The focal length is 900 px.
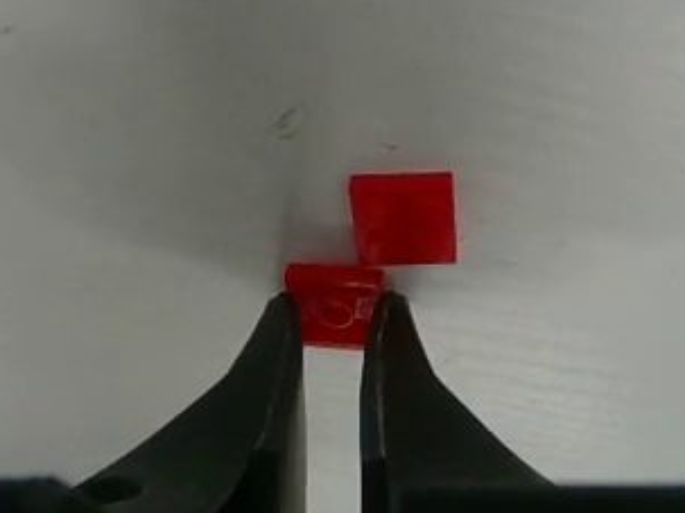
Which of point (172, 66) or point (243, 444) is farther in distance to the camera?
point (172, 66)

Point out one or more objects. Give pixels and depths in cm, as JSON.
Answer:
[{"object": "small red plastic brick", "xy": [326, 285], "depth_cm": 14.7}]

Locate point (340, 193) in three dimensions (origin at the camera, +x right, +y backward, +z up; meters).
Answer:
(0.000, -0.139, 0.010)

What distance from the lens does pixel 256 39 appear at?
123mm

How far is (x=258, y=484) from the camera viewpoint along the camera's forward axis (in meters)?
0.078

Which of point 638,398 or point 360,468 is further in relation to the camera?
point 638,398

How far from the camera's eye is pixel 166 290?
157 mm

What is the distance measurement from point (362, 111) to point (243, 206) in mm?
27

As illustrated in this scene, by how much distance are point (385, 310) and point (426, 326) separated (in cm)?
2.4

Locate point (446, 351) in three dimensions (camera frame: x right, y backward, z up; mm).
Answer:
(19, -160, -17)

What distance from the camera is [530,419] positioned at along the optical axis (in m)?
0.170

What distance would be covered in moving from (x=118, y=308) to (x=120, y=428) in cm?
3.4

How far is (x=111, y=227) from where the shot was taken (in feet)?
0.486

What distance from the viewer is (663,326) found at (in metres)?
0.151

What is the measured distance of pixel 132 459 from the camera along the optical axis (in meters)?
0.084

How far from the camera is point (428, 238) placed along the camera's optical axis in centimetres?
14.1

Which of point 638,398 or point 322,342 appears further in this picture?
point 638,398

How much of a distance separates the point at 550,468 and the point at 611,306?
4.5 centimetres
